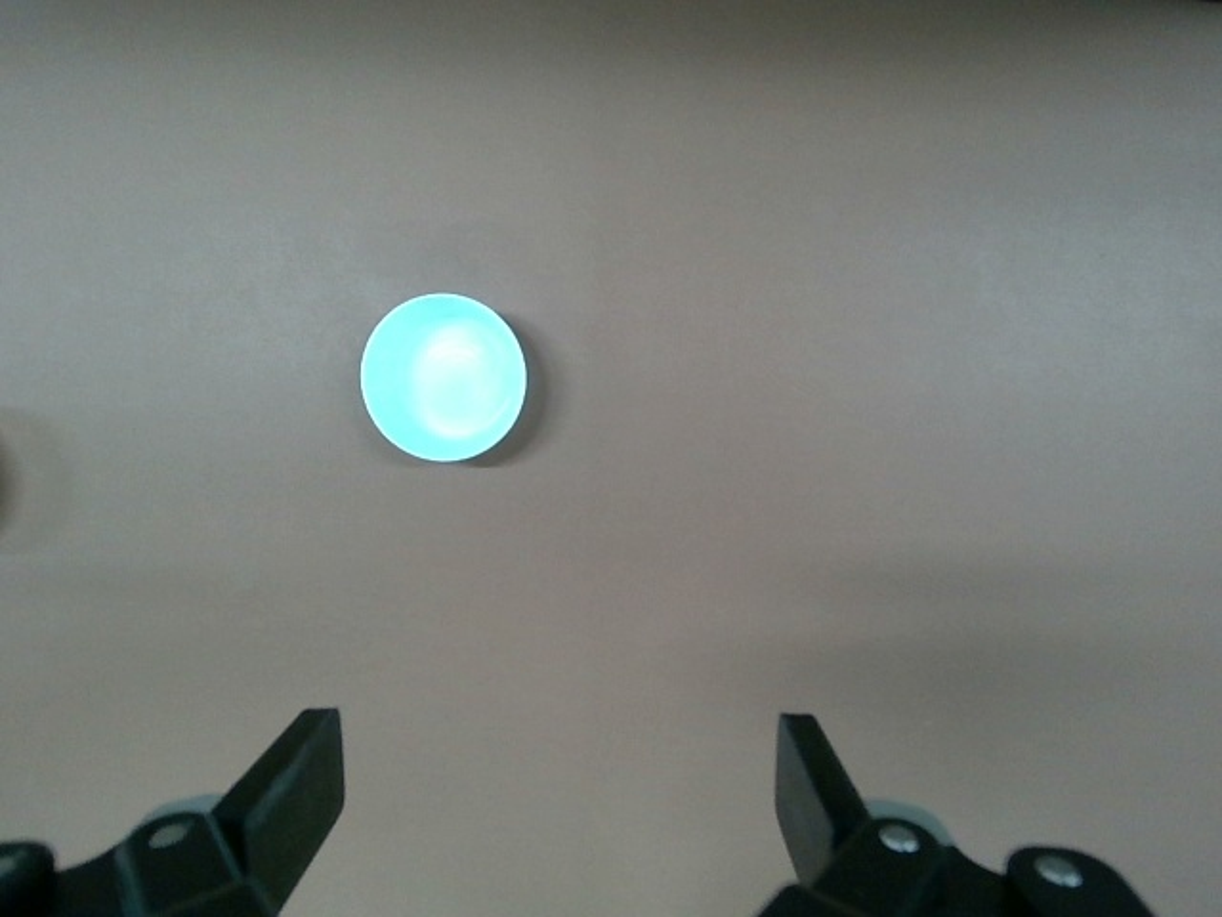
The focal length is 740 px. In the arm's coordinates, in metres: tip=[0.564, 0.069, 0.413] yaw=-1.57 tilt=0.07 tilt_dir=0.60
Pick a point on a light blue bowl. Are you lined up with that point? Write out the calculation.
Light blue bowl: at (443, 363)
Where the gripper would land: (617, 505)
Gap right in the picture ~ -0.130 m
Gap up in the picture ~ 0.110 m
Picture right, in the arm's axes = (cos(yaw), sin(yaw)) = (cos(-1.57), sin(-1.57)) = (0.001, -1.000)
Picture up, in the arm's axes = (-sin(yaw), cos(yaw)) = (1.000, 0.001)
Move = gap right * picture right + gap up * picture up = -0.130 * (0.001, -1.000) + 0.110 * (1.000, 0.001) = (0.110, 0.130) m
New position = tip + move = (0.564, 0.069) + (0.110, 0.130) = (0.674, 0.199) m
Length of the move = sqrt(0.110**2 + 0.130**2) = 0.170 m
Lined up (within 0.02 m)? 0.170 >= 0.02, so no
